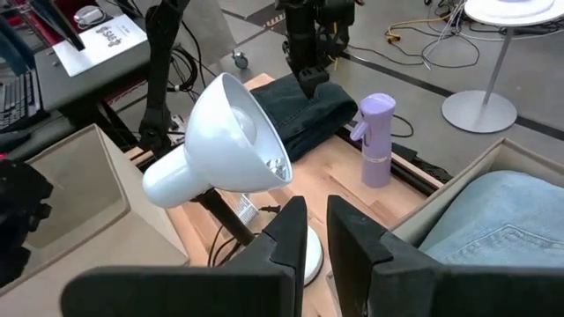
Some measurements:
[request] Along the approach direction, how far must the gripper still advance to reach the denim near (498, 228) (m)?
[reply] Around 0.153 m to go.
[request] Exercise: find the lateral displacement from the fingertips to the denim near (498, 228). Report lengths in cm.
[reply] Approximately 21.0 cm right.
